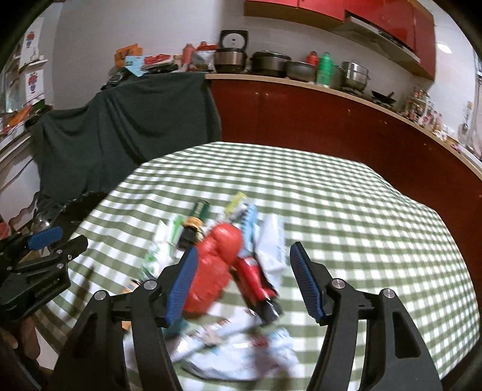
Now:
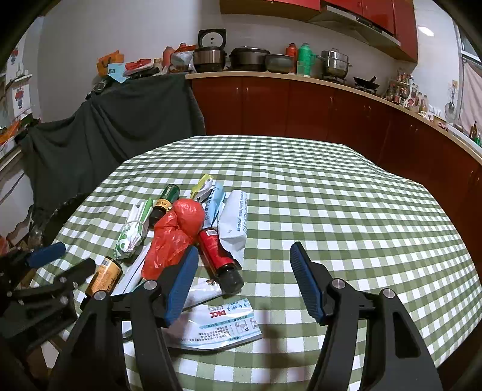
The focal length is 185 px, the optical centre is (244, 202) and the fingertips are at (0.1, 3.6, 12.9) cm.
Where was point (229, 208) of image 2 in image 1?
[268, 236]
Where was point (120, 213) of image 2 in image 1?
[143, 226]
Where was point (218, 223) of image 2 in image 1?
[257, 250]
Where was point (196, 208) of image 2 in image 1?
[235, 235]
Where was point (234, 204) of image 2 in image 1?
[273, 232]
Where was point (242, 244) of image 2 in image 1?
[281, 273]
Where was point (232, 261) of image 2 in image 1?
[274, 294]
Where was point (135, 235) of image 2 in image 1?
[166, 259]
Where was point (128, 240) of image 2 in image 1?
[158, 263]
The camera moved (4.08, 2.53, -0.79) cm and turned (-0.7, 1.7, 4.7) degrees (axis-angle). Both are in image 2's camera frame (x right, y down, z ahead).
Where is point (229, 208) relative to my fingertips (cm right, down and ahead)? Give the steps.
In image 1: (268, 236)
Lens distortion: small
Corrected for the turn = (268, 236) rotated by (0.7, -1.7, -4.7) degrees = (265, 232)
Parallax in x = 265 - 229 = 36 px
Pixels from centre = 265 - 244 = 21 px
Depth = (focal length * move right - pixels from centre * move ahead) / parallax = (185 * 4.08 - 21 * (-0.79)) / 36 = (754.8 - (-16.59)) / 36 = 771.39 / 36 = 21.4 cm
Right of the camera = (x - centre x) * depth / focal length = (229 - 244) * 21.4 / 185 = -1.7 cm
Down from the camera = (y - centre y) * depth / focal length = (208 - 202) * 21.4 / 185 = 0.7 cm
From the fingertips = (right, down, depth) - fingertips = (-1.7, 0.7, 21.4) - (0.1, 3.6, 12.9) = (-1.8, -2.9, 8.5) cm
Between the fingers? no
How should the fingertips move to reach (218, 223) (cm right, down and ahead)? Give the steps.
In image 1: (257, 250)
Lens distortion: small
Corrected for the turn = (257, 250) rotated by (0.7, -1.7, -4.7) degrees = (255, 247)
Parallax in x = 255 - 218 = 37 px
Pixels from centre = 255 - 244 = 11 px
Depth = (focal length * move right - pixels from centre * move ahead) / parallax = (185 * 4.08 - 11 * (-0.79)) / 37 = (754.8 - (-8.69)) / 37 = 763.49 / 37 = 20.6 cm
Right of the camera = (x - centre x) * depth / focal length = (218 - 244) * 20.6 / 185 = -2.9 cm
Down from the camera = (y - centre y) * depth / focal length = (223 - 202) * 20.6 / 185 = 2.3 cm
From the fingertips = (right, down, depth) - fingertips = (-2.9, 2.3, 20.6) - (0.1, 3.6, 12.9) = (-3.0, -1.3, 7.7) cm
Between the fingers? no
